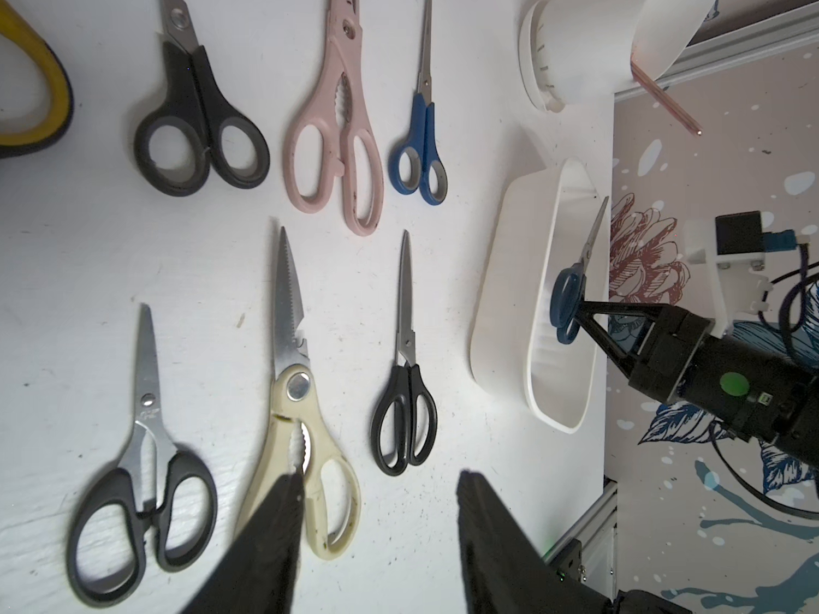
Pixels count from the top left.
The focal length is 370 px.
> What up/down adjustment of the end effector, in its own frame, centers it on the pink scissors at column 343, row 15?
12.3 cm up
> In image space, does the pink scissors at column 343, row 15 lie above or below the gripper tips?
above
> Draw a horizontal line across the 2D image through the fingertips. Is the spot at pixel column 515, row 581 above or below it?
below
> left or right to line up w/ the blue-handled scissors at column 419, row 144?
right
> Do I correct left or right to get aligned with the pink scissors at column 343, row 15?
left
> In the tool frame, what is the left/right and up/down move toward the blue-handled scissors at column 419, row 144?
2.9 cm right, then 4.6 cm up
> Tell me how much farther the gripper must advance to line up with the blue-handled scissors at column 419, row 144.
roughly 24.0 cm
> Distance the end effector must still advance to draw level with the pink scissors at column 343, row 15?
roughly 21.9 cm
